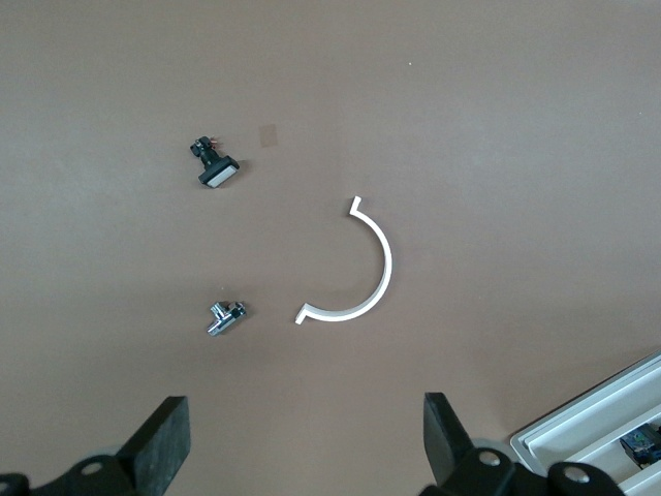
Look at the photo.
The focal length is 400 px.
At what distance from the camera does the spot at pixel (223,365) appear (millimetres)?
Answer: 587 millimetres
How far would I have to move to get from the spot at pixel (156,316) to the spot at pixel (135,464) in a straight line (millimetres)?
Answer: 510 millimetres
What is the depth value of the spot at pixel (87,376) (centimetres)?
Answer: 59.0 centimetres
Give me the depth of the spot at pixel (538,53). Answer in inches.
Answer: 21.3 inches
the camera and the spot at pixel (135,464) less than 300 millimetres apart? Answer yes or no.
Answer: Yes
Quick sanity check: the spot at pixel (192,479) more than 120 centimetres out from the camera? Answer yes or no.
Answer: No
